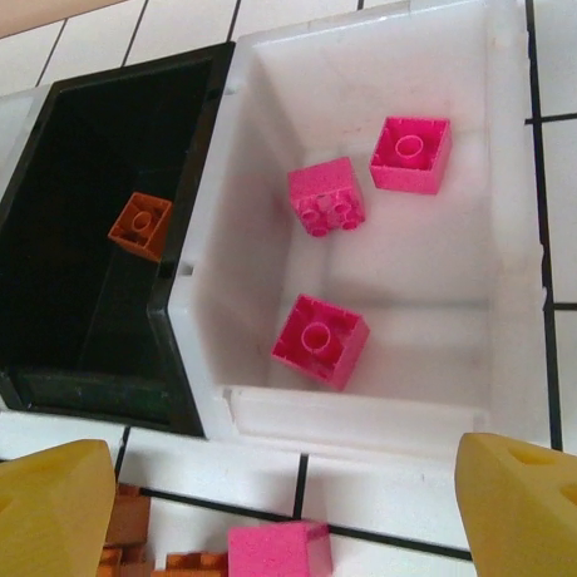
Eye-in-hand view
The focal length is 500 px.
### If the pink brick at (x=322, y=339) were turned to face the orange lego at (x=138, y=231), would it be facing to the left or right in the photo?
left

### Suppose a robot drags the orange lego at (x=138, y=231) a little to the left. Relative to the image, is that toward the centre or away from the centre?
away from the centre

